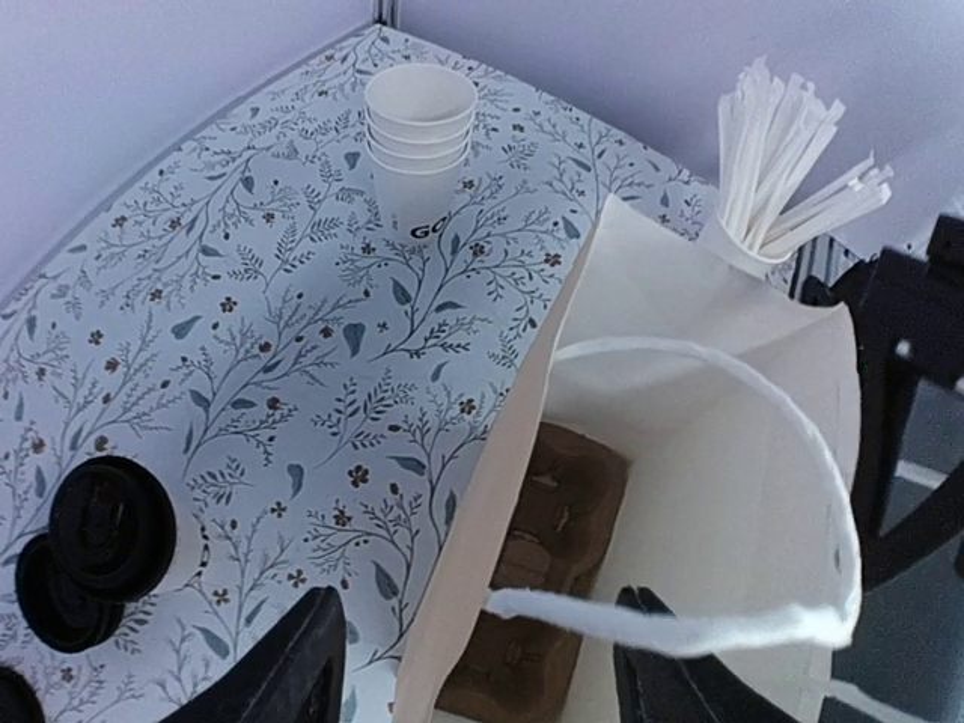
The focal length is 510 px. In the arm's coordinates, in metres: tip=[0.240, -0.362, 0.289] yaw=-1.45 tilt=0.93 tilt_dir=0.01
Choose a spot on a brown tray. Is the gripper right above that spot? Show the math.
Brown tray: at (509, 677)
Spot straight below the gripper: (419, 604)
Offset right in the image ≈ 0.057 m
Offset up in the image ≈ -0.049 m
Image right, in the arm's axes = (cos(yaw), sin(yaw)) = (cos(-1.45), sin(-1.45)) = (0.121, -0.993)
Image up, in the arm's axes = (-sin(yaw), cos(yaw)) = (0.993, 0.121)
Move = offset right * image right + offset up * image up = 0.057 * (0.121, -0.993) + (-0.049) * (0.993, 0.121) = (-0.042, -0.063) m
Target = tip + move = (0.240, -0.362) + (-0.042, -0.063) = (0.198, -0.425) m
Length of the move = sqrt((-0.042)^2 + (-0.063)^2) = 0.076 m
Lined up (within 0.02 m)? 0.076 >= 0.02, so no
